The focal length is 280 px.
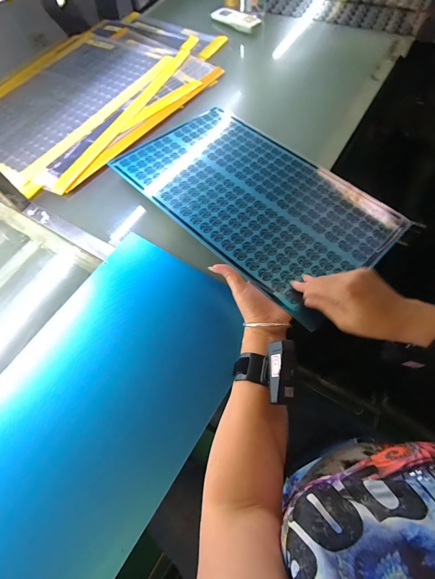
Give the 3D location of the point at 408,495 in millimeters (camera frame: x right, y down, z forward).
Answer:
(139, 151, 203)

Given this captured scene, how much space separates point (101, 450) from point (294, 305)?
34.0cm

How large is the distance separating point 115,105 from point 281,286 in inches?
24.39

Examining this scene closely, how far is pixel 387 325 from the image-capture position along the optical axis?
322mm

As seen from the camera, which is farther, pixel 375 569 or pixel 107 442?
pixel 107 442

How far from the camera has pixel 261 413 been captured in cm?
32.2

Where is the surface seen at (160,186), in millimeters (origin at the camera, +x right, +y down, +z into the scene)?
(-110, -201, 539)

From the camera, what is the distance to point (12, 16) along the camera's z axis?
130.8 centimetres

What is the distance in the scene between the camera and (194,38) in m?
0.776

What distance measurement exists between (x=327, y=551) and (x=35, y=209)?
2.225ft

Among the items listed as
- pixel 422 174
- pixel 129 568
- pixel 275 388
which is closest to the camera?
pixel 275 388

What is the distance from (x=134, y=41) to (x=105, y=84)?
0.183 m

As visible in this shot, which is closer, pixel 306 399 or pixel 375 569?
pixel 375 569

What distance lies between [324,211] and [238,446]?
1.368 ft

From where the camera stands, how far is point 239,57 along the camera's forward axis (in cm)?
91.0

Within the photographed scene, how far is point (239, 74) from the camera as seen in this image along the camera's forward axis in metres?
0.943

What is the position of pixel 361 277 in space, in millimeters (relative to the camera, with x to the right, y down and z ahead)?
(172, -15, 332)

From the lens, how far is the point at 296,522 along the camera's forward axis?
21.8cm

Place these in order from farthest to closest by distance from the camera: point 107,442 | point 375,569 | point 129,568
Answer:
1. point 129,568
2. point 107,442
3. point 375,569

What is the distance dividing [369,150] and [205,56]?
97.0cm

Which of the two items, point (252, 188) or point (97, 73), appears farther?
point (97, 73)

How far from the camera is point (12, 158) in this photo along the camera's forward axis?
0.623 m

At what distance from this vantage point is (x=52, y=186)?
22.94 inches
